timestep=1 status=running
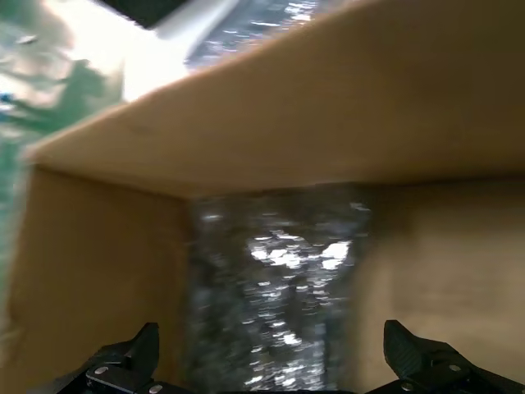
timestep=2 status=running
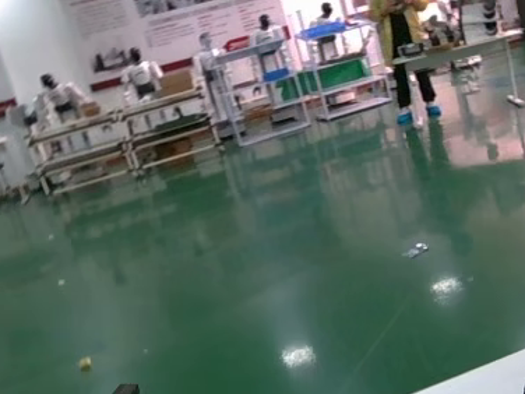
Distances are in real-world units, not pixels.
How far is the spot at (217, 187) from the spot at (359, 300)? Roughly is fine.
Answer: Around 2628 mm.
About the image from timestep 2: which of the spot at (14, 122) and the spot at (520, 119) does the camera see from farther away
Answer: The spot at (14, 122).
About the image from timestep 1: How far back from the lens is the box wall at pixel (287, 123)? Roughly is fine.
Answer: Around 128 mm.
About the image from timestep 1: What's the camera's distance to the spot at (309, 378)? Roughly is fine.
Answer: Around 215 mm.
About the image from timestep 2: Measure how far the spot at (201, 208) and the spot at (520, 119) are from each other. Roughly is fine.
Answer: Around 2666 mm.
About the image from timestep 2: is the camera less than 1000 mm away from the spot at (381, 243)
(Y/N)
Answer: N.
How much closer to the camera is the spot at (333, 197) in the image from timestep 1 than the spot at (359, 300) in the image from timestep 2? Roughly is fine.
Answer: 2156 mm.
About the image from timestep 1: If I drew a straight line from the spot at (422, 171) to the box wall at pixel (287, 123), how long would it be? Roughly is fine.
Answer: Around 93 mm.
